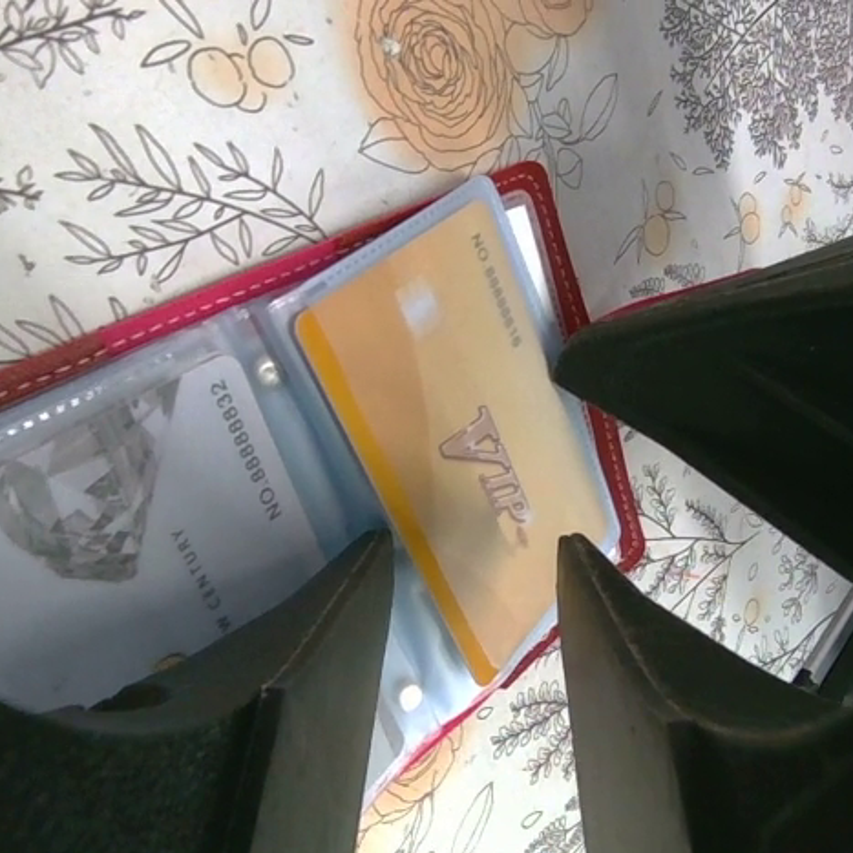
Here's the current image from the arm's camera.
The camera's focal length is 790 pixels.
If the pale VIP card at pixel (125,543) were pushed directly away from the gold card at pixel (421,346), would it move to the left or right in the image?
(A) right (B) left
B
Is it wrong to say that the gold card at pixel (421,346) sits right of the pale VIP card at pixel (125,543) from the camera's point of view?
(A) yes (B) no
B
